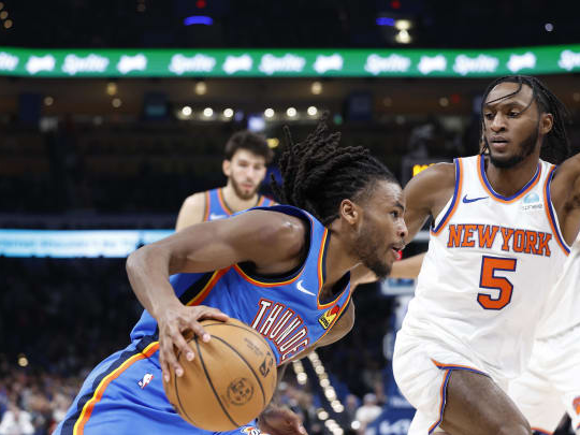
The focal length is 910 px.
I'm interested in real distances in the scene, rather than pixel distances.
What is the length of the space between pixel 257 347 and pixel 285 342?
0.43 metres

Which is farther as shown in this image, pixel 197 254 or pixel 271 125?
pixel 271 125

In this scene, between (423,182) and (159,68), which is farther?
(159,68)

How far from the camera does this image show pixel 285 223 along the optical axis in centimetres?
262

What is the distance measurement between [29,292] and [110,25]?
6.24 m

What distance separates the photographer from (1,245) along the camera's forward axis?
19293 millimetres

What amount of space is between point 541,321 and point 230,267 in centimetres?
264

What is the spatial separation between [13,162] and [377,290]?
926 centimetres

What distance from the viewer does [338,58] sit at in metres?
18.9

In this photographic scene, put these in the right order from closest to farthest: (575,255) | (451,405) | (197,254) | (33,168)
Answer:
(197,254) < (451,405) < (575,255) < (33,168)

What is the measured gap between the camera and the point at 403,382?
151 inches

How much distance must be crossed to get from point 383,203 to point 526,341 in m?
1.36

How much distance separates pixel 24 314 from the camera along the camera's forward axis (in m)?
18.1

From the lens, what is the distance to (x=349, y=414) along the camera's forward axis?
1012cm

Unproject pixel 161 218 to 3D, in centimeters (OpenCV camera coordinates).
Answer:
(-276, 2, 1948)

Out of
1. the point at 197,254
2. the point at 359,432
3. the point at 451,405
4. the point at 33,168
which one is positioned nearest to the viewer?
the point at 197,254

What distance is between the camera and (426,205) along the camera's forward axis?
390 cm

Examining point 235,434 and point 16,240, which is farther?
point 16,240

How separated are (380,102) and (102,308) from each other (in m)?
8.02

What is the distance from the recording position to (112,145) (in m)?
21.7

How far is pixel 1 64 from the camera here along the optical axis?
1848cm

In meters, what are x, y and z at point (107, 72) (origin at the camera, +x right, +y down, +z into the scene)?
(-3.76, -3.00, 18.76)

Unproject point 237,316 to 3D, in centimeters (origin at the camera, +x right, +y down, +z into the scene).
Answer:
(-15, 29, 268)
